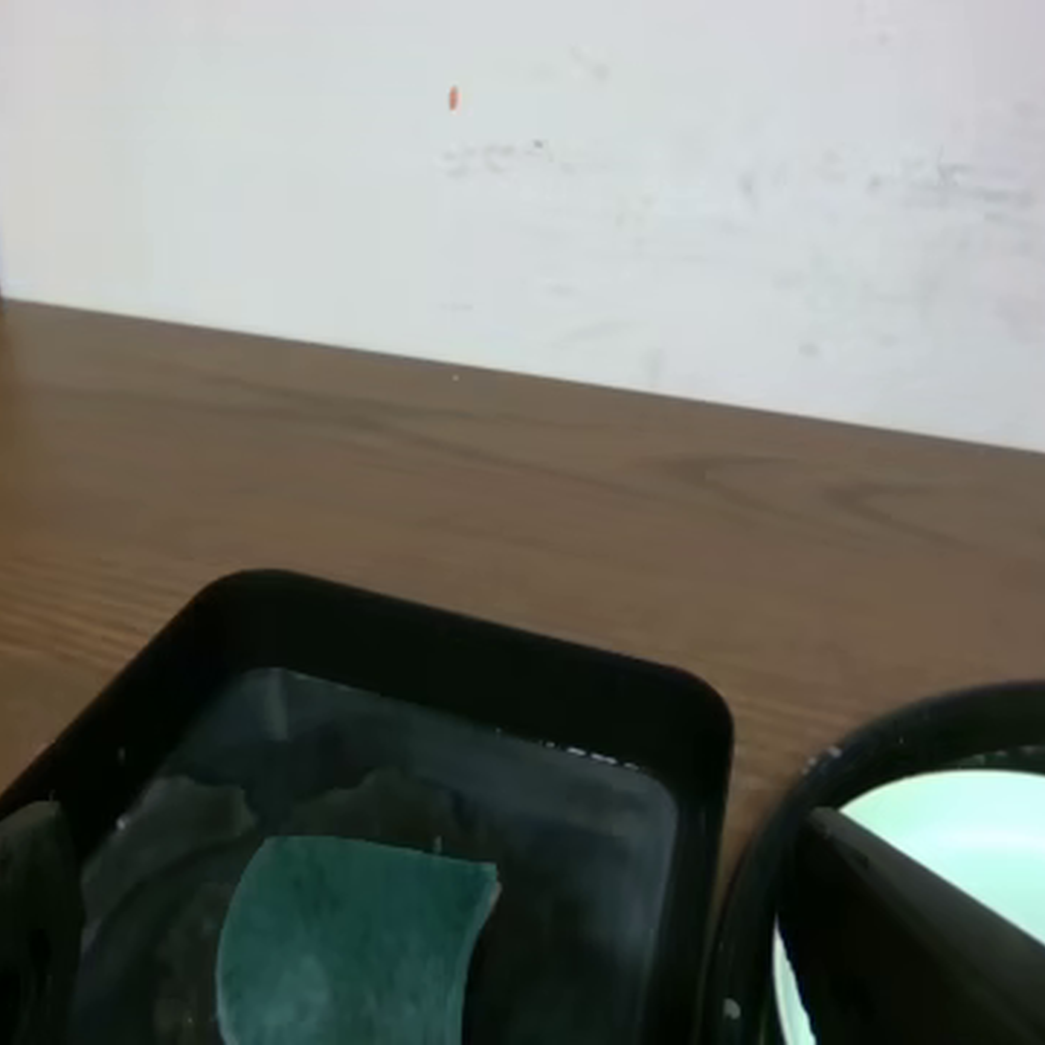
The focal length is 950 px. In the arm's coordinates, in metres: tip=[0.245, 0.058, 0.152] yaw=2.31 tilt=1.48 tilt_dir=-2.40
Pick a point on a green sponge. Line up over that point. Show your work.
Green sponge: pixel (358, 915)
Spot straight below the gripper: below the picture
Gap right in the picture ≈ -0.013 m
Gap up in the picture ≈ 0.087 m
Picture right, in the arm's axes = (cos(yaw), sin(yaw)) = (cos(2.31), sin(2.31)) = (-0.674, 0.739)
Picture up, in the arm's axes = (-sin(yaw), cos(yaw)) = (-0.739, -0.674)
Move = gap right × picture right + gap up × picture up = -0.013 × (-0.674, 0.739) + 0.087 × (-0.739, -0.674) = (-0.056, -0.068) m
New position = tip + move = (0.245, 0.058) + (-0.056, -0.068) = (0.189, -0.010) m
Distance to move = √((-0.056)² + (-0.068)²) = 0.088 m
Lined up to begin with (within 0.02 m)? 0.088 ≥ 0.02, so no
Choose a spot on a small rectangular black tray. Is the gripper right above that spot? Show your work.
Small rectangular black tray: pixel (314, 683)
Spot straight below the gripper: below the picture
Gap right in the picture ≈ -0.038 m
Gap up in the picture ≈ 0.209 m
Picture right, in the arm's axes = (cos(yaw), sin(yaw)) = (cos(2.31), sin(2.31)) = (-0.674, 0.739)
Picture up, in the arm's axes = (-sin(yaw), cos(yaw)) = (-0.739, -0.674)
Move = gap right × picture right + gap up × picture up = -0.038 × (-0.674, 0.739) + 0.209 × (-0.739, -0.674) = (-0.129, -0.169) m
New position = tip + move = (0.245, 0.058) + (-0.129, -0.169) = (0.116, -0.111) m
Distance to move = √((-0.129)² + (-0.169)²) = 0.213 m
Lined up (within 0.02 m)? 0.213 ≥ 0.02, so no
